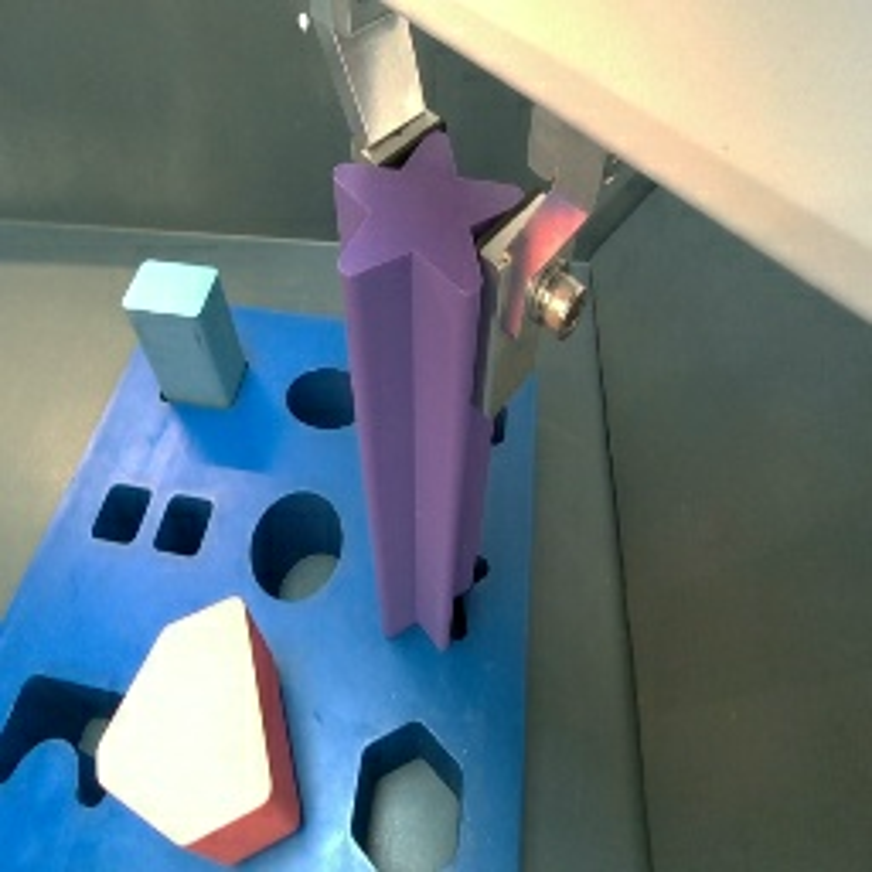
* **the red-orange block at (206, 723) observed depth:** 16.3 cm
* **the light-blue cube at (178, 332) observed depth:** 25.2 cm
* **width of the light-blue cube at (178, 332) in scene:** 4.1 cm
